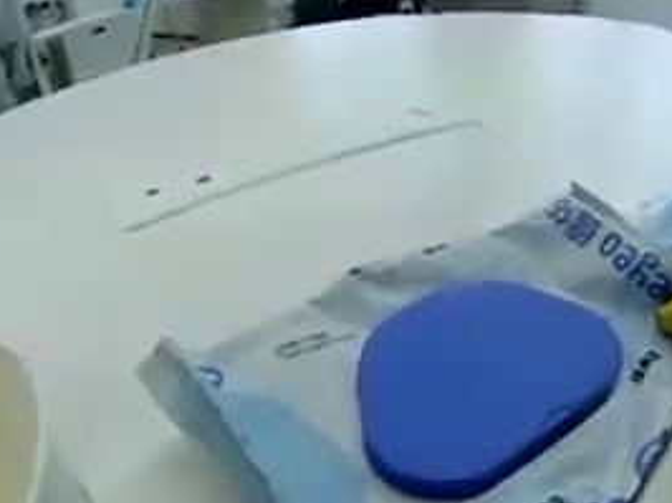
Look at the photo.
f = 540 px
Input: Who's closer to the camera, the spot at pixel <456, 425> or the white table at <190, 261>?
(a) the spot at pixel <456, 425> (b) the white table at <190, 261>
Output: a
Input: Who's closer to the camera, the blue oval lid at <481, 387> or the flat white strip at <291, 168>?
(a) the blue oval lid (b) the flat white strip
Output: a
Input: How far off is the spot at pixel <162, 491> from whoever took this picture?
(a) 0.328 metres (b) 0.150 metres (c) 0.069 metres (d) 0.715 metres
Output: b
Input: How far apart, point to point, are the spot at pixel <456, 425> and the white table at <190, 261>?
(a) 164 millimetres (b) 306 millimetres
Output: a
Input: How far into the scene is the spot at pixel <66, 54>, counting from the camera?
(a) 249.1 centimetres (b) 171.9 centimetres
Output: a
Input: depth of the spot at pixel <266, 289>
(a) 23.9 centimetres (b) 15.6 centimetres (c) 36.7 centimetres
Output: a
